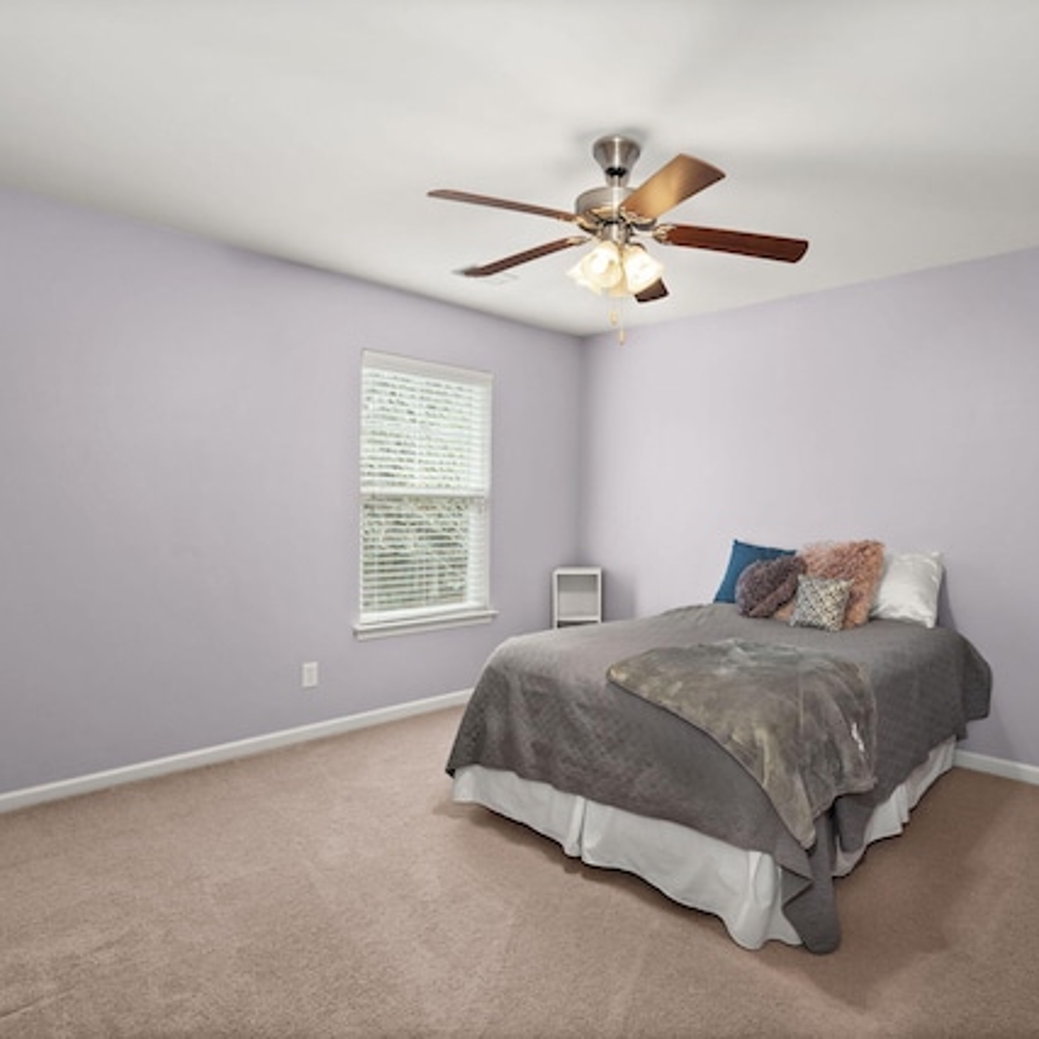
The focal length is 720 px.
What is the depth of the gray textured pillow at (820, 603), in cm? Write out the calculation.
Endpoints: (793, 599), (847, 607)
Actual span ≈ 25.6 cm
Apparent span = sqrt((847 - 793)^2 + (607 - 599)^2) = 55 px
Distance from the camera = focal length * actual span / apparent span = 720 * 25.6 / 55 = 335.1 cm
